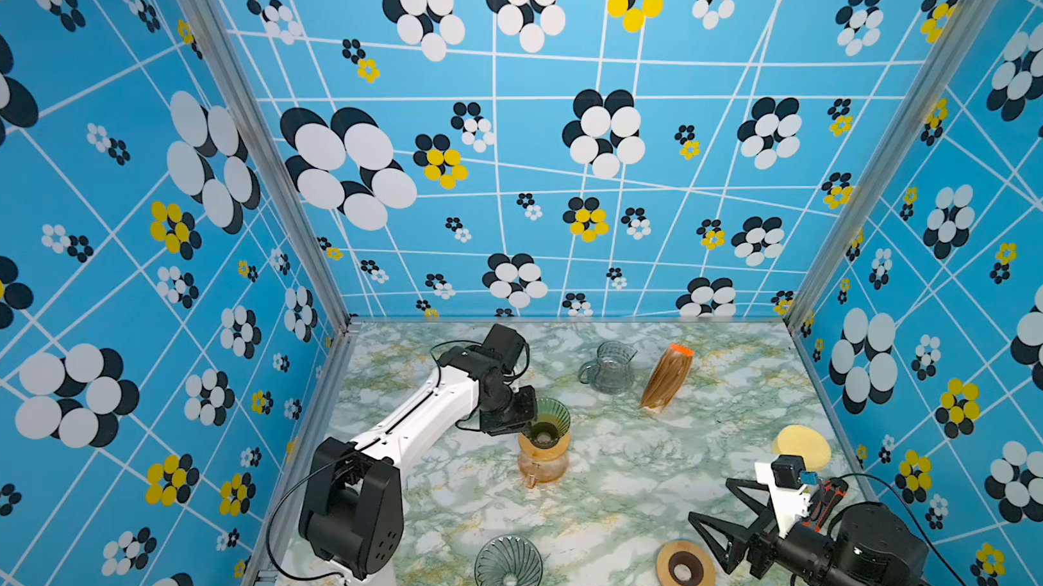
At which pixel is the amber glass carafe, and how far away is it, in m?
(534, 471), 0.961 m
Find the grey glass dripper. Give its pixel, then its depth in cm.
(508, 569), 82.1 cm
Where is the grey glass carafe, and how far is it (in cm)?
(611, 371), 103.5 cm
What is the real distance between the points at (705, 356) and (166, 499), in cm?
108.3
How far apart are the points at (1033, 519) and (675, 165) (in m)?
0.802
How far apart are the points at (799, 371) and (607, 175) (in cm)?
65.0
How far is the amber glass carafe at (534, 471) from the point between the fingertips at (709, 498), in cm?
39.8
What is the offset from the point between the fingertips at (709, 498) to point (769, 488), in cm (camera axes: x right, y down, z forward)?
3.5, -4.0, -9.6
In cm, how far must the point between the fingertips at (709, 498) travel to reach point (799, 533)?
11.8
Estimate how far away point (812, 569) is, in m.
0.534
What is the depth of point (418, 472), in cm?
96.5
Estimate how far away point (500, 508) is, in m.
0.917
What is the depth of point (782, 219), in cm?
104.2
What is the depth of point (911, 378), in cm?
88.3
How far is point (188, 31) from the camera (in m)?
0.731
